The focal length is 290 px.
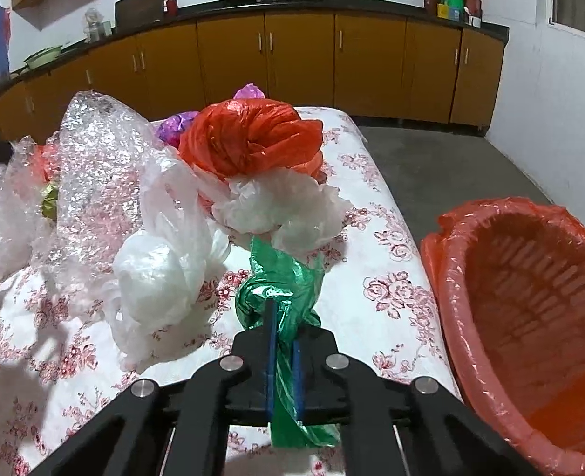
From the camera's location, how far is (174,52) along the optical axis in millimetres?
1269

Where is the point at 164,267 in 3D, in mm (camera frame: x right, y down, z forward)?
(-63, 15, 131)

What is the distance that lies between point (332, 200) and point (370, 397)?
5.79 inches

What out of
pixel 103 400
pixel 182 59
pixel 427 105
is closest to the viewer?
pixel 103 400

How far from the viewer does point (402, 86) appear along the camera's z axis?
145.1 cm

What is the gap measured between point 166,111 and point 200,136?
167.5 centimetres

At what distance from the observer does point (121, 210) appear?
7.06 inches

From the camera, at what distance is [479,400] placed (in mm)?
112

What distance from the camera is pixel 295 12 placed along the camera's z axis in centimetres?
116.7

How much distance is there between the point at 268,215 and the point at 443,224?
16.9cm

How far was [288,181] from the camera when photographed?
0.180 meters

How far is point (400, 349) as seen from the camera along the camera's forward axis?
14.3 cm

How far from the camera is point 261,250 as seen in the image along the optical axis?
12.7 cm

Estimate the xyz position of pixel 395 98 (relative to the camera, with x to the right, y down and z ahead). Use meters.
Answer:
(0.627, -0.836, 1.509)

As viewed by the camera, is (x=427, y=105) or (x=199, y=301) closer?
(x=199, y=301)

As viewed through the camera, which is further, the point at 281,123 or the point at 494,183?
the point at 494,183

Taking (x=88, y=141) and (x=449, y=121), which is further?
(x=449, y=121)

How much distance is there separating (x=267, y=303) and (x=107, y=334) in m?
0.123

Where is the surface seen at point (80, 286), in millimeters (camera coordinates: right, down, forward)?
(-160, 38, 173)

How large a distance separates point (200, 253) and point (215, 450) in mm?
124

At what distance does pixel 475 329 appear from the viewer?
0.140 meters

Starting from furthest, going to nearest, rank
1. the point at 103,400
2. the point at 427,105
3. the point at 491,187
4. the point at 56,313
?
the point at 427,105 > the point at 491,187 > the point at 56,313 > the point at 103,400

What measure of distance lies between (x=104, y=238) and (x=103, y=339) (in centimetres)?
6.7
